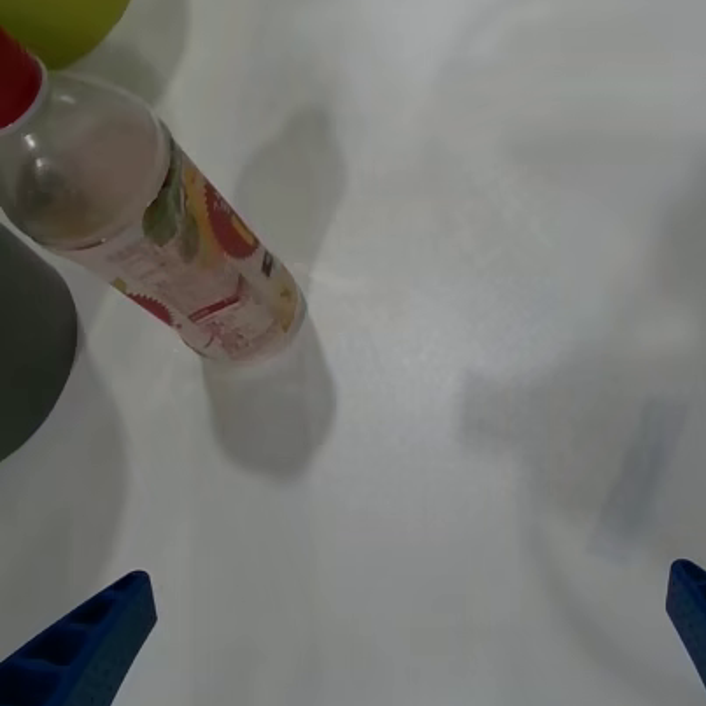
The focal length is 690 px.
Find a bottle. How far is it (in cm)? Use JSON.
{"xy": [97, 176], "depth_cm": 24.0}
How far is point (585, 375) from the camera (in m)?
0.344
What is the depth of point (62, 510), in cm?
38.8
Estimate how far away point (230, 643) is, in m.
0.344
